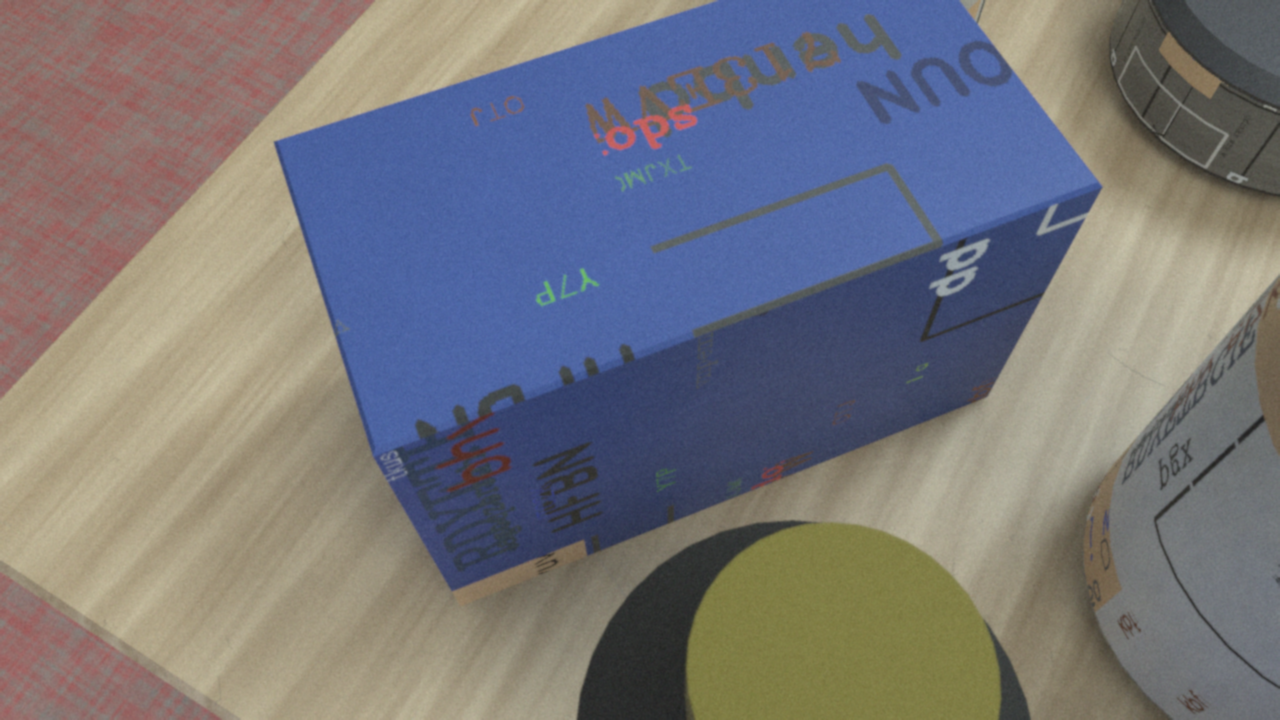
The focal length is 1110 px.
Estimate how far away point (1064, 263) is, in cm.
26.7
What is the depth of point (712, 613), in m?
0.110
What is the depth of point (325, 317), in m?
0.265
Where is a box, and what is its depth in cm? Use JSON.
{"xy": [678, 265], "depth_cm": 17.6}
